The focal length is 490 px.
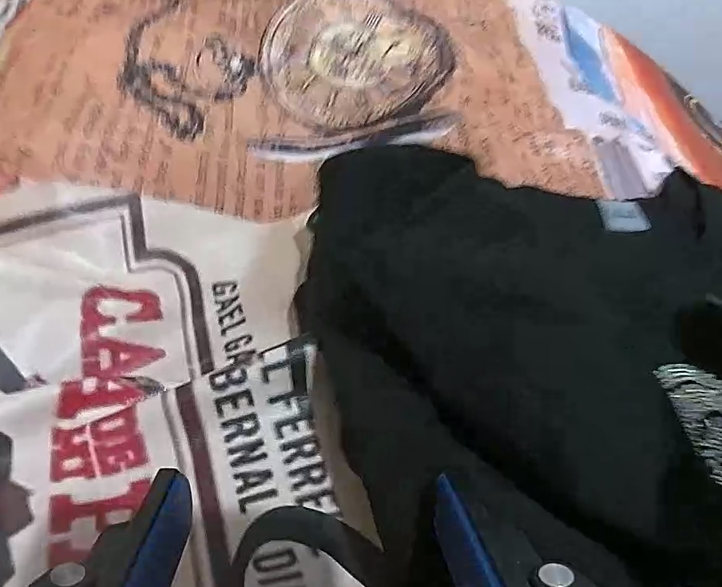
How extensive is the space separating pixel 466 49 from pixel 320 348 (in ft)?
0.85

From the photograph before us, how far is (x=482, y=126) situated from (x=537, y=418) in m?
0.20

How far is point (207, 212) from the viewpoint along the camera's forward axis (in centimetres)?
24.1

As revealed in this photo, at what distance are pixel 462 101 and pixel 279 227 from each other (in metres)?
0.14

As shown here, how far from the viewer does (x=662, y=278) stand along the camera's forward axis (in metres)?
0.20

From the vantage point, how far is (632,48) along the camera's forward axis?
0.44m

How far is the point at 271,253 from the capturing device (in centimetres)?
23.9

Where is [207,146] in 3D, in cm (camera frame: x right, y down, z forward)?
(-8.3, -8.4, 25.7)

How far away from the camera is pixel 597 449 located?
0.13 m

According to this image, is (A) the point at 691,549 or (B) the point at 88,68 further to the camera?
(B) the point at 88,68

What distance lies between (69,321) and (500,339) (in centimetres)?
17.1

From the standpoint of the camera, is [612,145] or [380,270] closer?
[380,270]

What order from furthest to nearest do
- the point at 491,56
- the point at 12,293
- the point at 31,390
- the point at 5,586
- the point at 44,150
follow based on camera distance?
the point at 491,56
the point at 44,150
the point at 12,293
the point at 31,390
the point at 5,586

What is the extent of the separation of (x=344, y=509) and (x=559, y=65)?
0.39 meters

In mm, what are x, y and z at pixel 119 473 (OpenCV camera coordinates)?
(-78, 57, 138)

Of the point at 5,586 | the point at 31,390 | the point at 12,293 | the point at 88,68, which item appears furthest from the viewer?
the point at 88,68

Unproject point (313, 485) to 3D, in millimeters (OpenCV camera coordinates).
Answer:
(-14, 61, 146)

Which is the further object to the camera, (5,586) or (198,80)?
(198,80)

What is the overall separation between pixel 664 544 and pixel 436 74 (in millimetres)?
286

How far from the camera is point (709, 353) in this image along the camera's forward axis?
0.17 m

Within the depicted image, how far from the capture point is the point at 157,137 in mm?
242

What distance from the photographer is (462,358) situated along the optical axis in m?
0.15

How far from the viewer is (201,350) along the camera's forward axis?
206 mm
